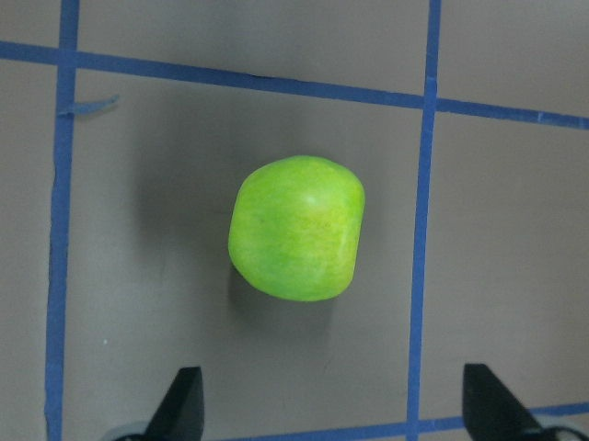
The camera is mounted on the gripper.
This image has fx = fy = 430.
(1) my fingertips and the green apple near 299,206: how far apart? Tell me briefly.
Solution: The distance separating the green apple near 299,206 from the fingertips is 3.3 inches.
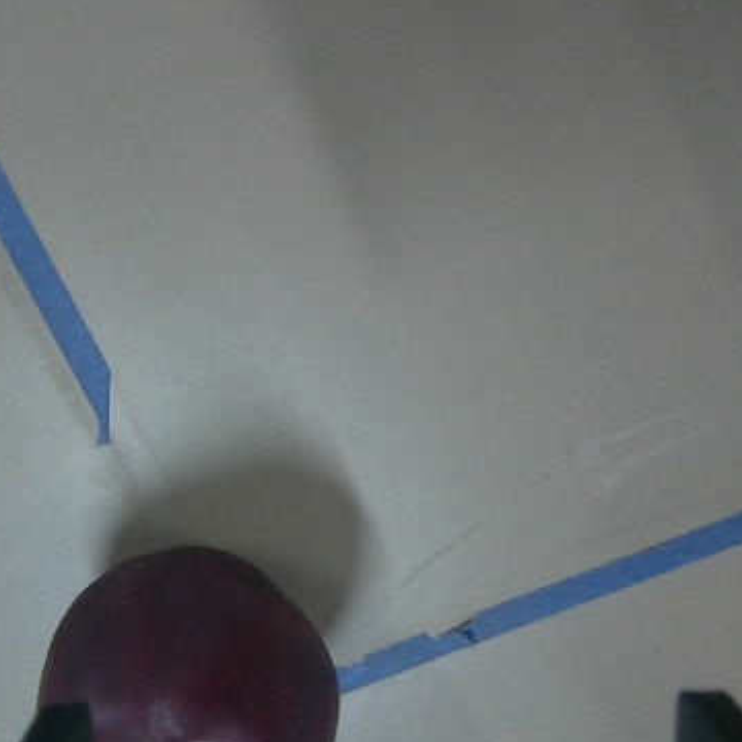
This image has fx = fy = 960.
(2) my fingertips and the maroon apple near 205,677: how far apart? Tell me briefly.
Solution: The distance separating the maroon apple near 205,677 from the fingertips is 3.1 inches.
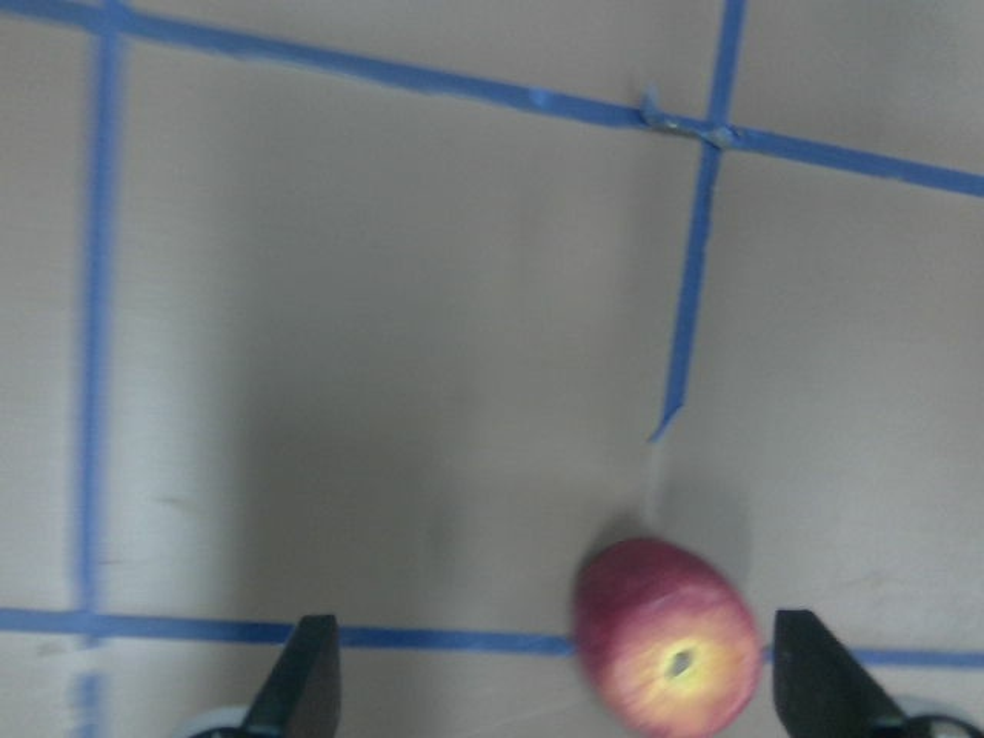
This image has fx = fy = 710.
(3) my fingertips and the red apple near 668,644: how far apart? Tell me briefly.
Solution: The distance separating the red apple near 668,644 from the fingertips is 5.1 inches.
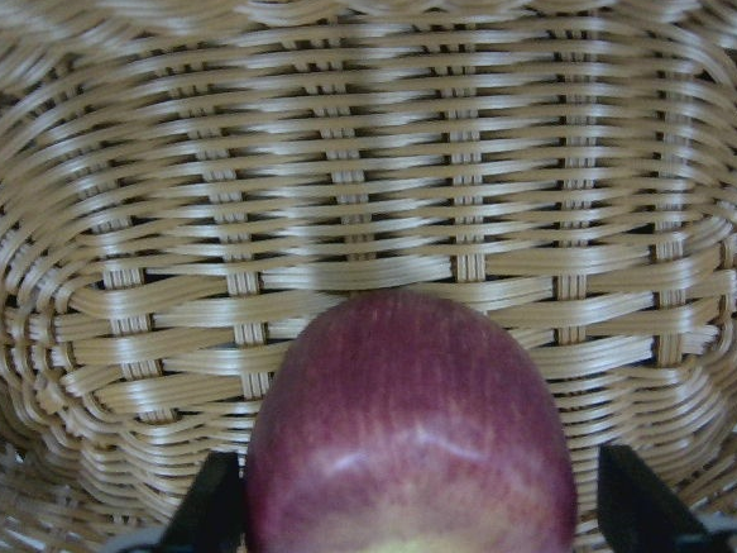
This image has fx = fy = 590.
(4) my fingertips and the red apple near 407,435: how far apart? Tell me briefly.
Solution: The distance separating the red apple near 407,435 from the fingertips is 2.1 inches.
